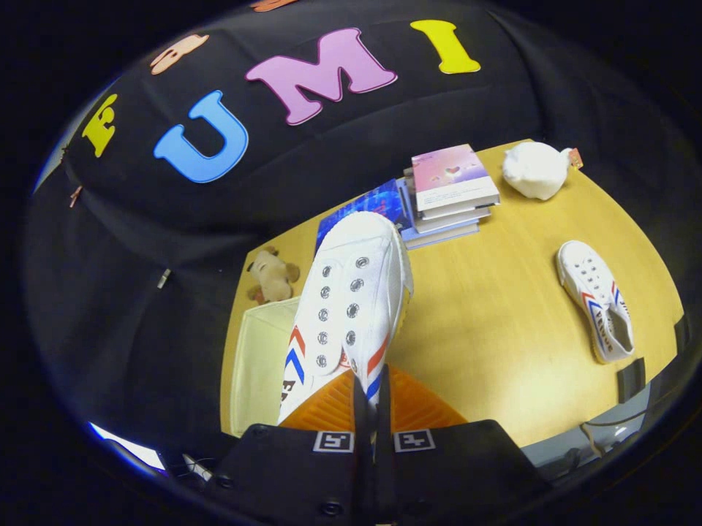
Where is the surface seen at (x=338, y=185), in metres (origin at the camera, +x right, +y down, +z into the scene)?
(-0.050, -0.318, 0.813)

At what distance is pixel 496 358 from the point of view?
11.37 inches

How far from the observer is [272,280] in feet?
2.11

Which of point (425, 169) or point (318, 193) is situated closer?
point (425, 169)

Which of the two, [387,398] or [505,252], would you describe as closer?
[387,398]

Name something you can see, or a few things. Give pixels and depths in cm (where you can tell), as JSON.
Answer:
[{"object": "small brown plush toy", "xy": [271, 277], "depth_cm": 65.0}, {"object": "cream storage box", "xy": [259, 359], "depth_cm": 38.6}, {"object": "wooden table", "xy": [499, 336], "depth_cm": 30.8}, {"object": "white plush toy", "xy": [535, 169], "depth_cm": 34.1}, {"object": "blue book", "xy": [368, 207]}, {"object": "white canvas shoe", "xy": [346, 299]}]

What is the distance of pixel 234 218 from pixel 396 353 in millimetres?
844

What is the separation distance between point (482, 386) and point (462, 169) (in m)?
0.49

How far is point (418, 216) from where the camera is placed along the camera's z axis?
47.0 centimetres

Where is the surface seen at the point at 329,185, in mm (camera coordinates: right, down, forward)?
(-81, -315, 814)

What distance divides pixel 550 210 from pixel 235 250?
117.3cm

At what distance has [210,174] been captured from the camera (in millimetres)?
705

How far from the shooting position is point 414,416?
0.258ft

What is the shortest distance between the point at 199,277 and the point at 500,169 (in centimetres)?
134.6

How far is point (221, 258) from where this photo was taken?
1059mm

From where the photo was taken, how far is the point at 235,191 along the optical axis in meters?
0.78

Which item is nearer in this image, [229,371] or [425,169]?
[425,169]

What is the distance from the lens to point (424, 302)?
0.42 m
